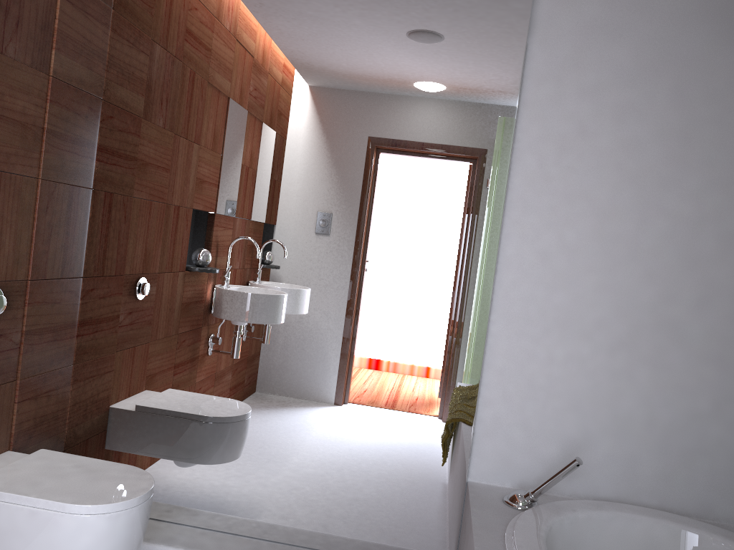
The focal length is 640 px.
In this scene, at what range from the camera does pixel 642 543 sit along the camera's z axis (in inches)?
75.9

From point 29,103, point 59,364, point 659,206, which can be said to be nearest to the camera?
point 29,103

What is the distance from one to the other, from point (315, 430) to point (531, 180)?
1118 mm

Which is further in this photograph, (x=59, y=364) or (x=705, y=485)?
(x=59, y=364)

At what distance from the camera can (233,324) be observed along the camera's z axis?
221cm

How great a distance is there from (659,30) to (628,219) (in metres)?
0.61

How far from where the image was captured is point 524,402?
2.12 m

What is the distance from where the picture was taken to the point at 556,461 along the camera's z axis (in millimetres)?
2110

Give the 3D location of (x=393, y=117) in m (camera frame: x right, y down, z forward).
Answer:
(0.09, -0.53, 2.13)

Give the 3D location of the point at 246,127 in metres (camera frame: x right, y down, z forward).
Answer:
(-0.41, -0.51, 2.19)

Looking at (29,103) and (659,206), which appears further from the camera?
(659,206)

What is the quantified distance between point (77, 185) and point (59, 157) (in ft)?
0.47

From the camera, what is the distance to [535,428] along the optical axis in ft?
6.94

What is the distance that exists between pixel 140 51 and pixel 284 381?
1258mm

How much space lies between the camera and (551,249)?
2094mm

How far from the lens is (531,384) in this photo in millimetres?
2113

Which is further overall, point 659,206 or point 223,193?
point 223,193

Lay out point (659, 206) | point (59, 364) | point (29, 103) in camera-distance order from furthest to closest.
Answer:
point (59, 364), point (659, 206), point (29, 103)

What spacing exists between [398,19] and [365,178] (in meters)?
0.54

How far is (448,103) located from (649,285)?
34.8 inches

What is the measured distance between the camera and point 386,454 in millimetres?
2157

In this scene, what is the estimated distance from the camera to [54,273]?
210cm

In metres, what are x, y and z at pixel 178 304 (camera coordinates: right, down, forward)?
(-0.66, 0.10, 2.24)
